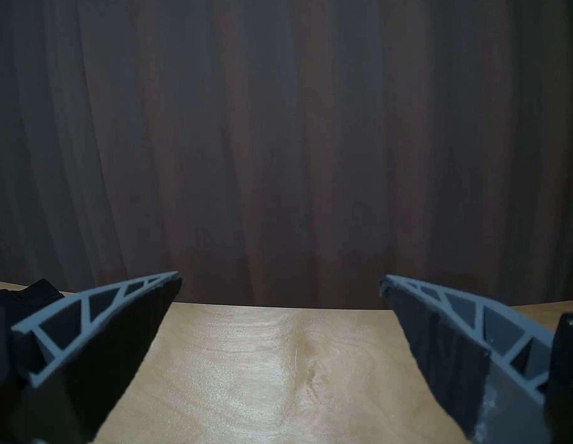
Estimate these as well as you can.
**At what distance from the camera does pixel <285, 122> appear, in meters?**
Approximately 0.823 metres.

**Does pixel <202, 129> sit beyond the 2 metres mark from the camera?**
no

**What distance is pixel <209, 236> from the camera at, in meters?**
Pixel <209, 236> sits about 1.006 metres away.

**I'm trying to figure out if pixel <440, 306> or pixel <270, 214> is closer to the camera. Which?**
That's pixel <440, 306>.

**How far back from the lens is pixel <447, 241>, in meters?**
Roughly 0.849 metres.

